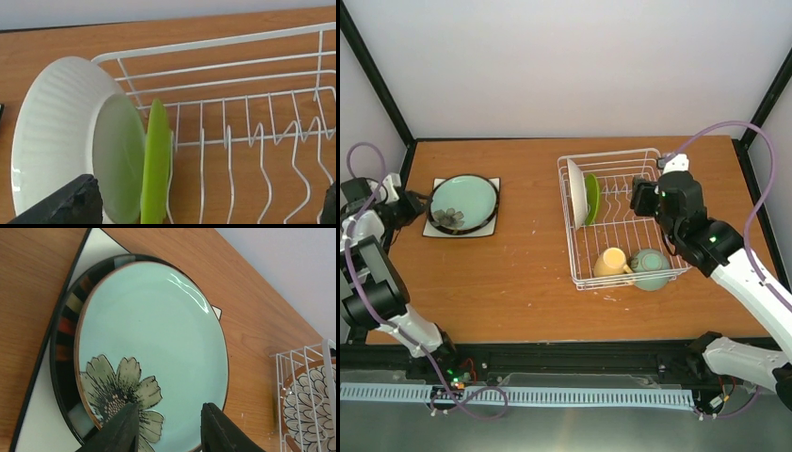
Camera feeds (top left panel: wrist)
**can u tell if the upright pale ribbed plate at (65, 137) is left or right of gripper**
Going by the photo, left.

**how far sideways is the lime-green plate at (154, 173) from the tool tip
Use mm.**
Around 50 mm to the left.

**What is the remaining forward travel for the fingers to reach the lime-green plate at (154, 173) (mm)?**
154 mm.

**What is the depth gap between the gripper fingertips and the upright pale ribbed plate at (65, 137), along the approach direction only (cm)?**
Looks like 14.4 cm.

